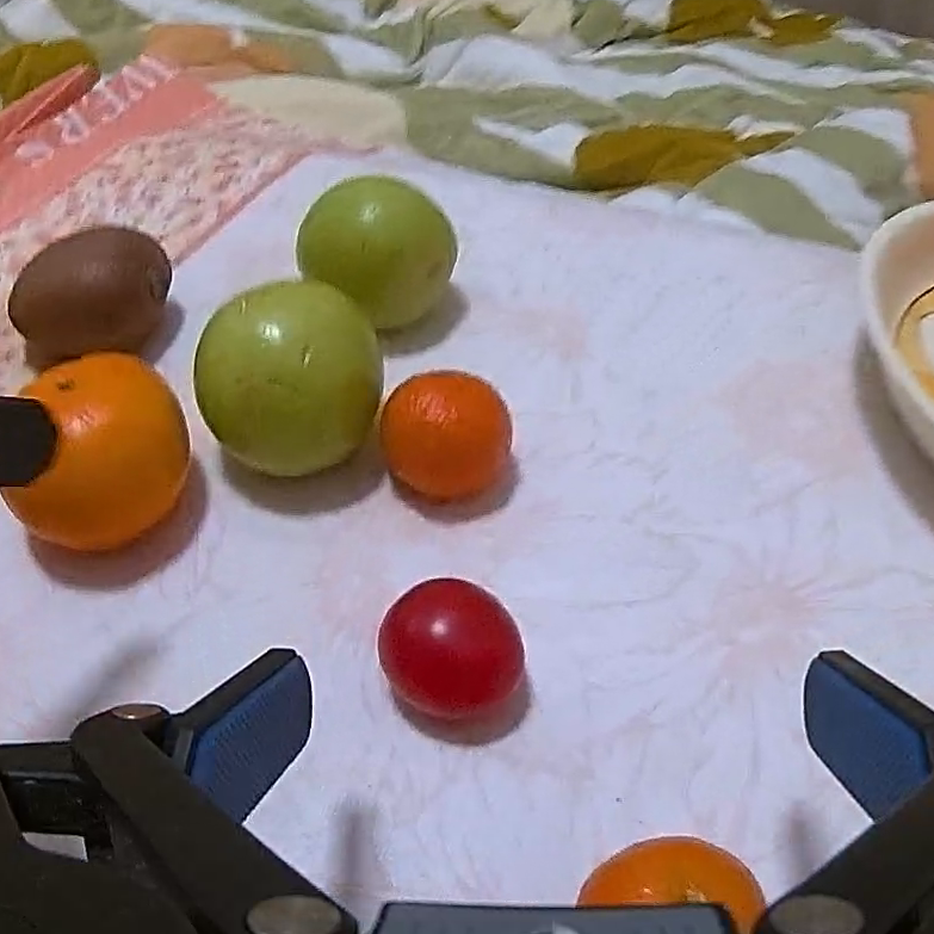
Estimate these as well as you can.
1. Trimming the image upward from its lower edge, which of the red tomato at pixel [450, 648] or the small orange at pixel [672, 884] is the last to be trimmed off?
The red tomato.
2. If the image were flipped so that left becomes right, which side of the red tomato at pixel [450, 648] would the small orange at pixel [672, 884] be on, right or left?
Left.
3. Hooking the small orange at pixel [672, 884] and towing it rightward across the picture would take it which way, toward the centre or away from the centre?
Away from the centre.
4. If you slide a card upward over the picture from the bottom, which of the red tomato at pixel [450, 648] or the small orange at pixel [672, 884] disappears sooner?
The small orange.
